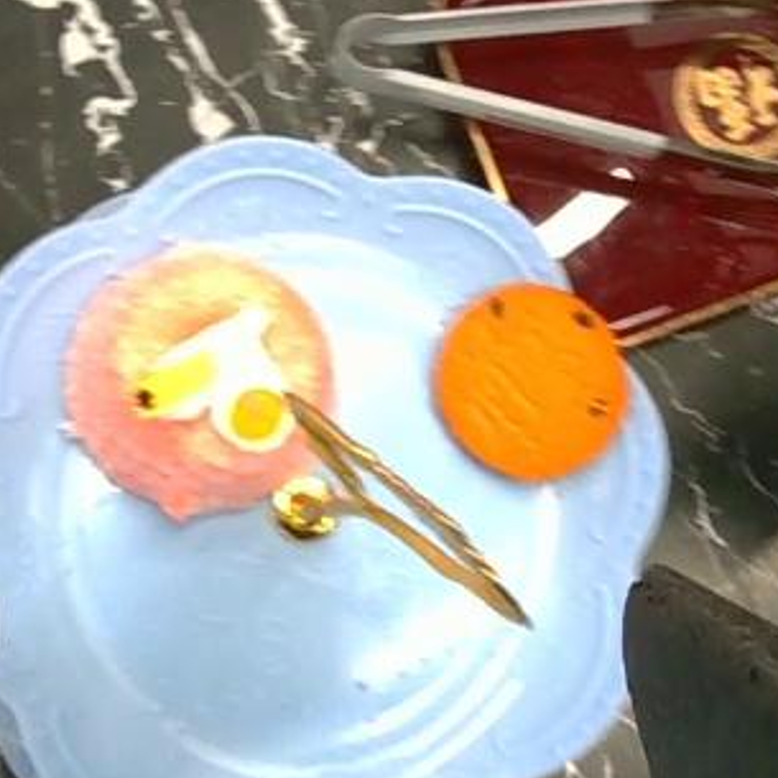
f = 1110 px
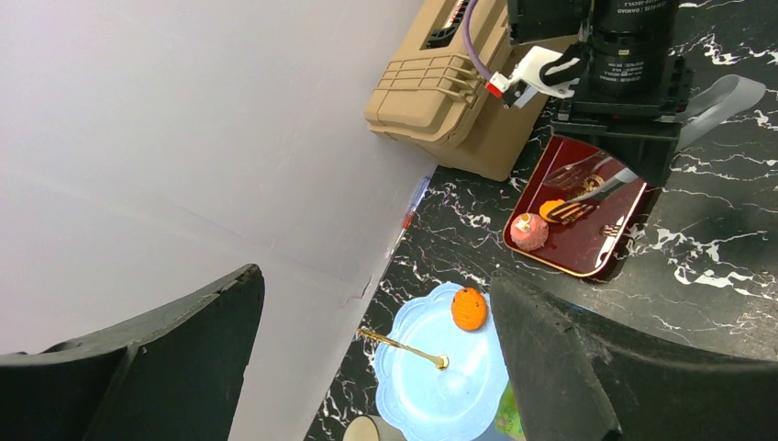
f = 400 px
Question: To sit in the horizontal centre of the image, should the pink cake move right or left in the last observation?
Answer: left

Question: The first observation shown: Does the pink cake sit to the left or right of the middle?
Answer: left

